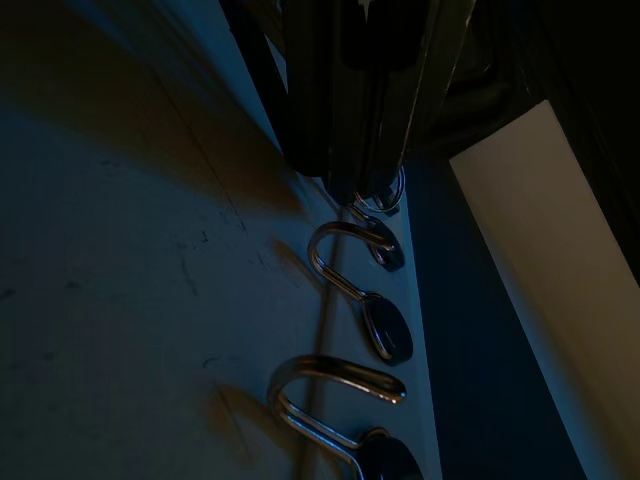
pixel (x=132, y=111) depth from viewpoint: 8.3 cm
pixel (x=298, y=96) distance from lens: 7.1 cm
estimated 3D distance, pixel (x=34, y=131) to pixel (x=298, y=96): 4.4 cm
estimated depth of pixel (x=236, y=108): 11.2 cm
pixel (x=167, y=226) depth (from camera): 7.5 cm
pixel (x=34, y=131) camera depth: 6.4 cm
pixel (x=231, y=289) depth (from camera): 7.9 cm
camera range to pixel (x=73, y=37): 8.0 cm
